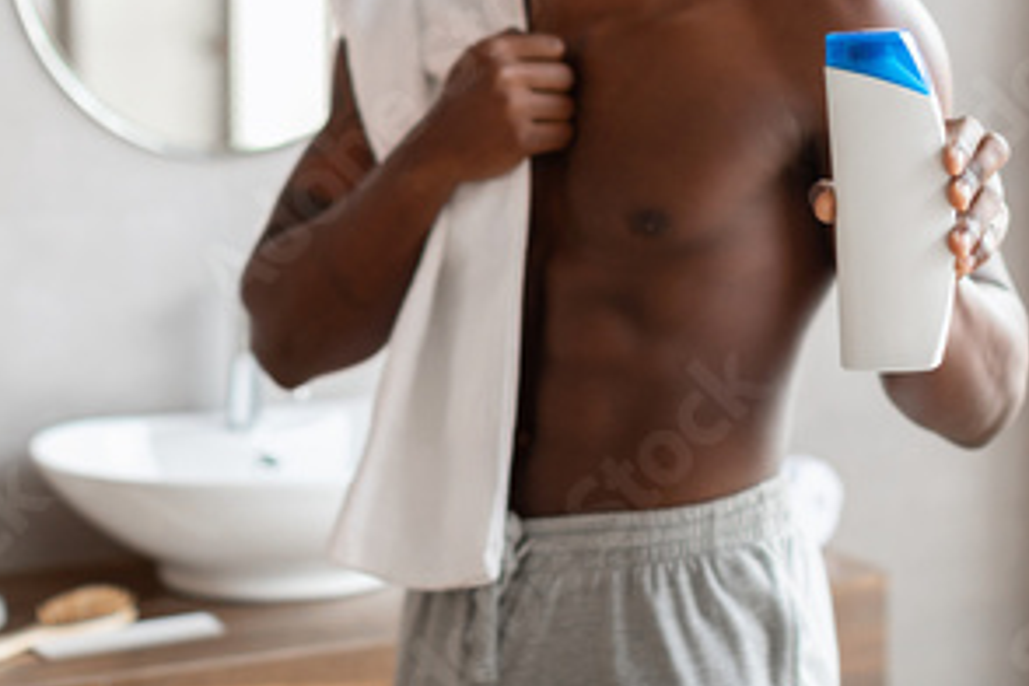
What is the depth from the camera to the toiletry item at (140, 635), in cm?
232.1
